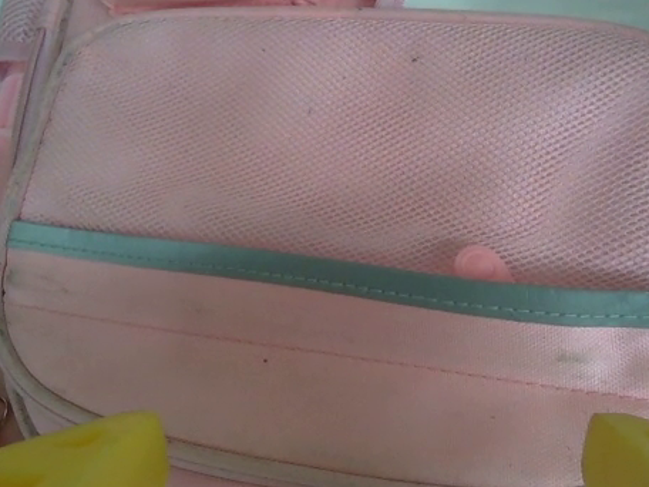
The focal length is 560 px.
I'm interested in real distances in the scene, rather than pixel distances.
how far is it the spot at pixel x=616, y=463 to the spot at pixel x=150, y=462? 2.8 inches
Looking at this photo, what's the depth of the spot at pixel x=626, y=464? 3.0 inches
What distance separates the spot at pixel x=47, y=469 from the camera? 3.0 inches
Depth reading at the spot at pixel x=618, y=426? 3.2 inches
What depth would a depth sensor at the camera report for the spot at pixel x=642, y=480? 2.9 inches
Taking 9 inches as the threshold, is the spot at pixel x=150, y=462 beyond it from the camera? no
